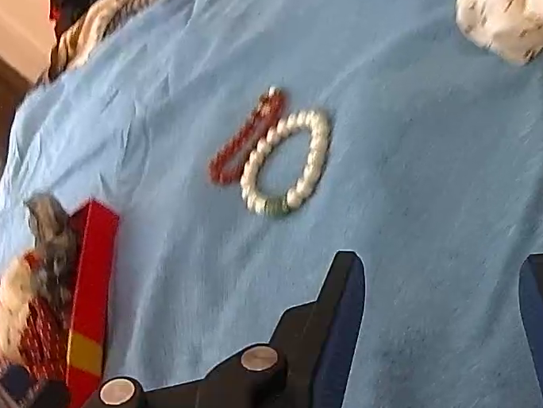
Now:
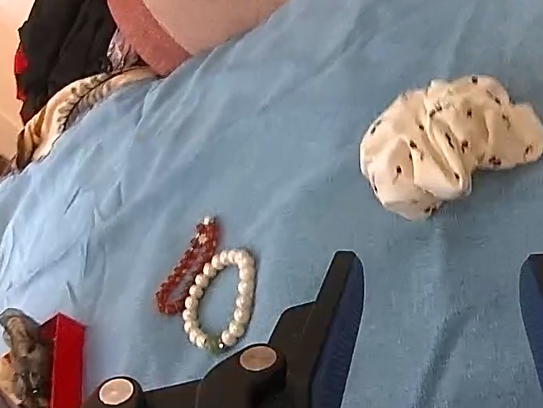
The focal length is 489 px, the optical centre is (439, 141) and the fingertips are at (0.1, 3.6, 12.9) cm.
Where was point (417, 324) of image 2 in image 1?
[516, 161]
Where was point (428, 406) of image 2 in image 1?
[529, 241]
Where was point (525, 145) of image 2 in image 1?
out of view
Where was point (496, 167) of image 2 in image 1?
out of view
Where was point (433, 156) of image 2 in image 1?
out of view
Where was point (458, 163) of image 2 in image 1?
out of view
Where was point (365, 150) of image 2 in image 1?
out of view
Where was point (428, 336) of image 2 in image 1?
[527, 172]
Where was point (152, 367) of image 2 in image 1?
[198, 237]
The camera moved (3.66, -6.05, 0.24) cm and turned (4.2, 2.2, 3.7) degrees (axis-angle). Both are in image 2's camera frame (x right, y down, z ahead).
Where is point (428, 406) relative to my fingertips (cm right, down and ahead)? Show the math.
In image 1: (529, 241)
Lens distortion: too large to triangulate
Depth ≈ 18.5 cm
Right of the camera ≈ -0.5 cm
Down from the camera ≈ 11.2 cm
Offset = (right, down, depth) - fingertips = (-0.5, 11.2, 18.5) - (0.1, 3.6, 12.9) = (-0.6, 7.6, 5.6) cm
Between the fingers? no
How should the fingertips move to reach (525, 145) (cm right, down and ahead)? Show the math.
In image 1: out of view, so can't triangulate
Depth ≈ 21.3 cm
Right of the camera = (x - centre x) * depth / focal length = (525 - 439) * 21.3 / 489 = 3.7 cm
Down from the camera = (y - centre y) * depth / focal length = (145 - 141) * 21.3 / 489 = 0.2 cm
Offset = (right, down, depth) - fingertips = (3.7, 0.2, 21.3) - (0.1, 3.6, 12.9) = (3.6, -3.4, 8.4) cm
Between the fingers? no
